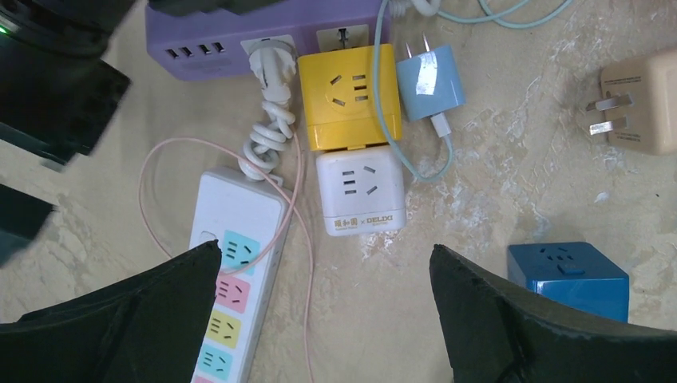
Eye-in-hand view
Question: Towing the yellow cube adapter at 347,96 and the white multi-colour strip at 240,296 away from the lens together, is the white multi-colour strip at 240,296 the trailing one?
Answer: No

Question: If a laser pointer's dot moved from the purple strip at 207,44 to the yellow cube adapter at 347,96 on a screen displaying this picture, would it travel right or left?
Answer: Right

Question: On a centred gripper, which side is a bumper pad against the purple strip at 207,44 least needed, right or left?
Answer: Right

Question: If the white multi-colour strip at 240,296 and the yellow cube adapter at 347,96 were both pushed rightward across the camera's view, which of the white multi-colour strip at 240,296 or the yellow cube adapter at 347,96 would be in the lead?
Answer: The yellow cube adapter

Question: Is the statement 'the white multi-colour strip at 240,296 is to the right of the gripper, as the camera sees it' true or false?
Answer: False

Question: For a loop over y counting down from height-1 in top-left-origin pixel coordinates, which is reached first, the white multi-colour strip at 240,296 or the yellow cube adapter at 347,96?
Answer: The white multi-colour strip

